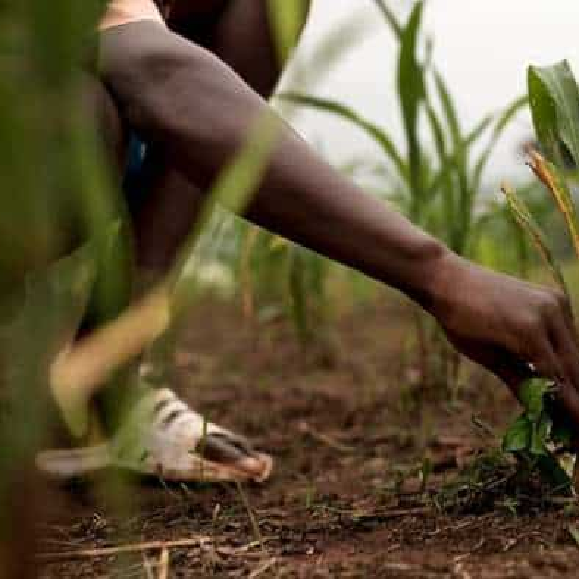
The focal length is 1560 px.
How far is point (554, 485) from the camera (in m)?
1.238
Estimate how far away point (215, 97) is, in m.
1.176
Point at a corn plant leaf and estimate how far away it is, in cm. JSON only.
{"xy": [563, 130], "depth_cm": 130.7}
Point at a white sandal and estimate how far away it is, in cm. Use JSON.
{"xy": [165, 447], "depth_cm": 159.5}
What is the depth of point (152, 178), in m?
1.700
